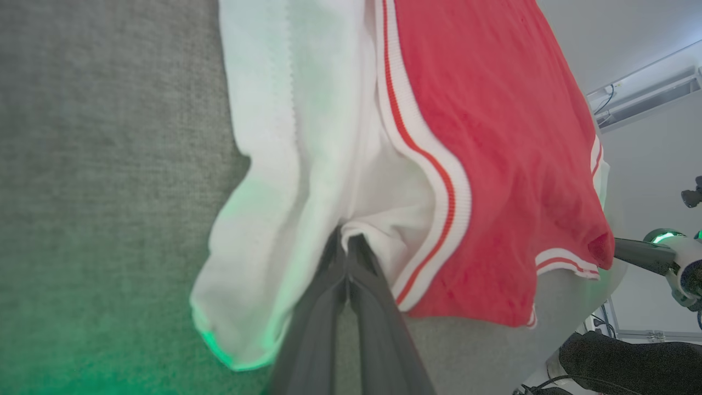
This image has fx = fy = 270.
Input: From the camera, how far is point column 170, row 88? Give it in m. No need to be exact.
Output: 0.07 meters.
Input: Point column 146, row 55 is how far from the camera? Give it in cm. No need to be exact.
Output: 6 centimeters.
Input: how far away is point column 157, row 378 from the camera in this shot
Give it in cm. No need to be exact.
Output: 6 centimeters.
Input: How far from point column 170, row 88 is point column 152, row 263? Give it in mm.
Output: 44 millimeters.
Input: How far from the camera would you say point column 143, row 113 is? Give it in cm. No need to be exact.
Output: 6 centimeters.
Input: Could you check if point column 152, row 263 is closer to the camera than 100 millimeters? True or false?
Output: True.
